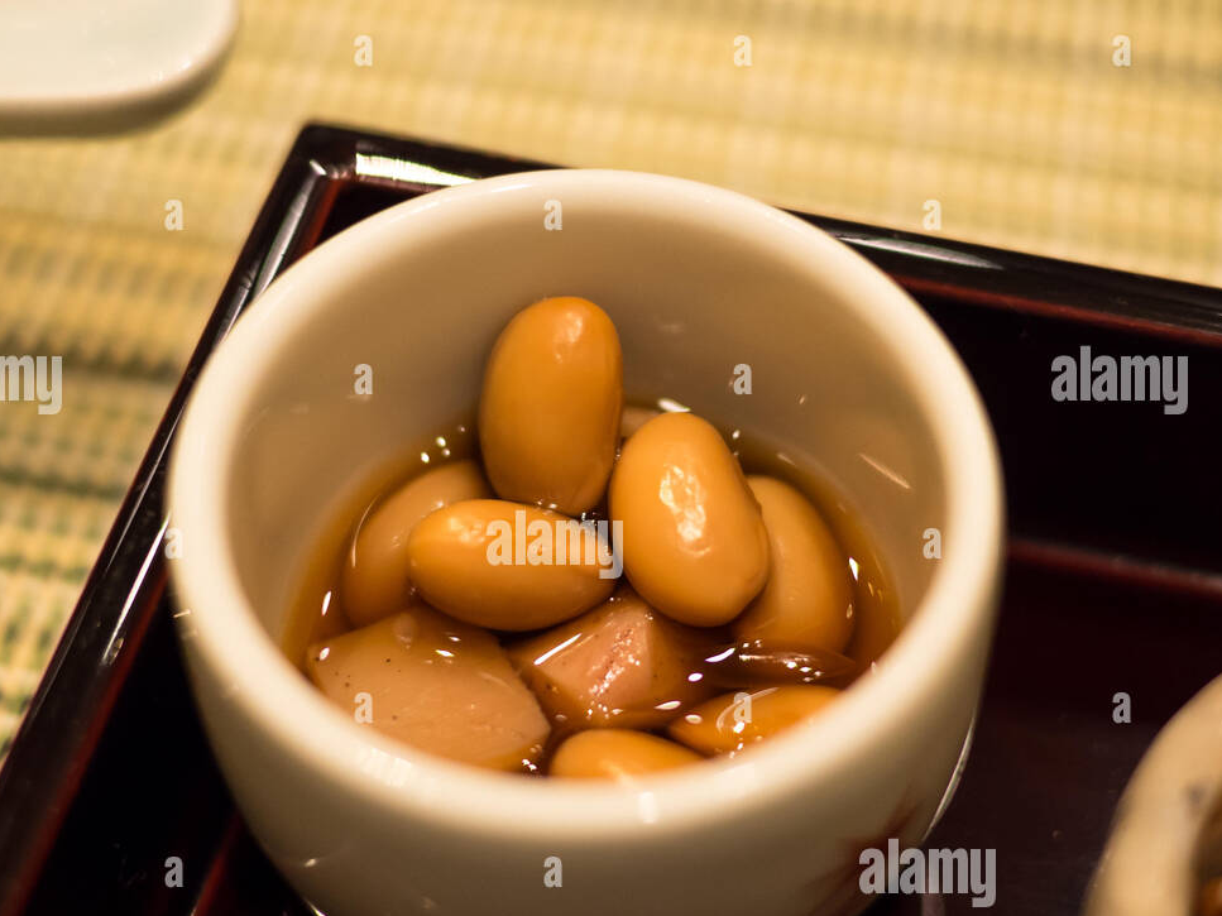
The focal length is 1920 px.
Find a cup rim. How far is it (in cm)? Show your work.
Location: (583, 799)
Endpoints: (169, 562), (997, 517)
Size in the image = sqrt((997 - 169)^2 + (562 - 517)^2) = 829 px
Real size: about 5.9 cm
Distance from the camera = focal length * real size / size in the image = 1920 * 5.9 / 829 = 13.7 cm
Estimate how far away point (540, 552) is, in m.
0.154
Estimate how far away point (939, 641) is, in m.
0.132
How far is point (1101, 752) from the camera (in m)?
0.171
